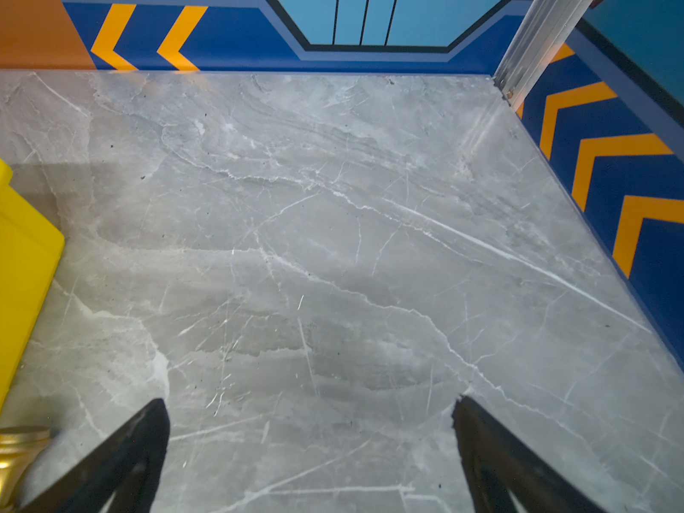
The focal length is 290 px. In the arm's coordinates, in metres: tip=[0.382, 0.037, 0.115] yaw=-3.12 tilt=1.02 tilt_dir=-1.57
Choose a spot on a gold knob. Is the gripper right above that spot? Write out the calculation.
Gold knob: pixel (11, 447)
Spot straight below the gripper: (301, 424)
Gap right in the picture ≈ -0.151 m
Gap up in the picture ≈ -0.011 m
Picture right, in the arm's axes = (cos(yaw), sin(yaw)) = (cos(-3.12), sin(-3.12)) = (-1.000, -0.022)
Picture up, in the arm's axes = (-sin(yaw), cos(yaw)) = (0.022, -1.000)
Move = gap right · picture right + gap up · picture up = -0.151 · (-1.000, -0.022) + (-0.011) · (0.022, -1.000) = (0.151, 0.014) m
Goal = tip + move = (0.382, 0.037) + (0.151, 0.014) = (0.533, 0.051) m
Distance to move = √(0.151² + 0.014²) = 0.152 m
Lined up (within 0.02 m)? 0.152 ≥ 0.02, so no
